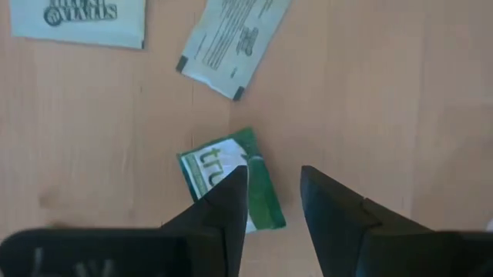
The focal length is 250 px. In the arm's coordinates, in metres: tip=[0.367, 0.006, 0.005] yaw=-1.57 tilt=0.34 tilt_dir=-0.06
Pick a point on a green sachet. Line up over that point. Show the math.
Green sachet: at (263, 188)
Spot straight below the gripper: (266, 175)
Gap right in the picture ≈ -0.002 m
Gap up in the picture ≈ -0.007 m
Picture right, in the arm's axes = (cos(yaw), sin(yaw)) = (cos(-1.57), sin(-1.57)) = (0.001, -1.000)
Picture up, in the arm's axes = (-sin(yaw), cos(yaw)) = (1.000, 0.001)
Move = gap right * picture right + gap up * picture up = -0.002 * (0.001, -1.000) + (-0.007) * (1.000, 0.001) = (-0.007, 0.002) m
New position = tip + move = (0.367, 0.006) + (-0.007, 0.002) = (0.360, 0.008) m
Length of the move = sqrt((-0.007)^2 + 0.002^2) = 0.007 m
Lined up to begin with (within 0.02 m)? 0.007 < 0.02, so yes
